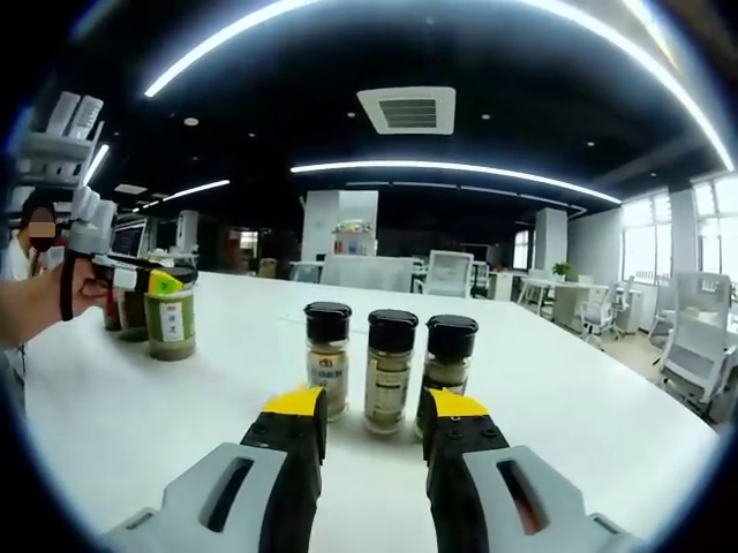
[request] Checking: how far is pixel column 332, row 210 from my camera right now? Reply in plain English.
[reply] The z-distance from the camera to pixel column 332, row 210 is 5.34 metres.
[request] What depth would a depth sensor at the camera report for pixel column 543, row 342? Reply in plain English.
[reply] In camera coordinates, pixel column 543, row 342 has a depth of 0.42 metres.
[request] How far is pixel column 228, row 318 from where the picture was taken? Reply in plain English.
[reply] Measured from the camera, pixel column 228, row 318 is 0.47 metres away.
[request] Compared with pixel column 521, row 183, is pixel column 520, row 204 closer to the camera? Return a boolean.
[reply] false
